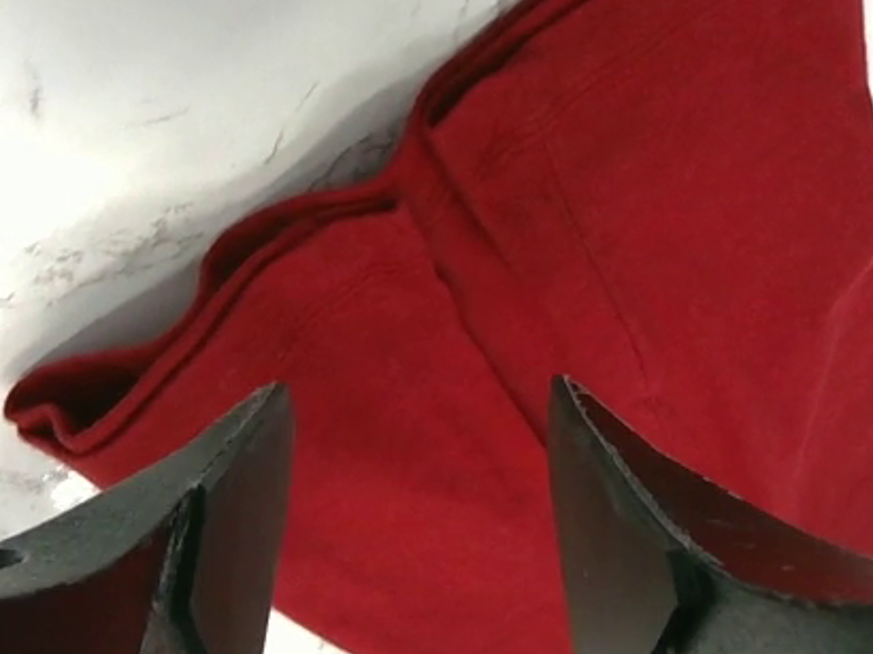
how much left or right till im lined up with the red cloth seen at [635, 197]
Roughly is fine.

About 6 cm to the right, I think.

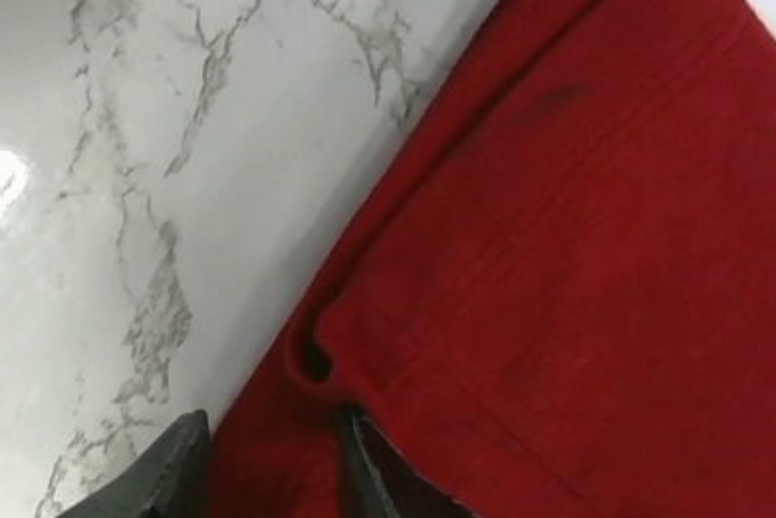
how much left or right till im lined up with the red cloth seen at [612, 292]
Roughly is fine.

About 7 cm to the right, I think.

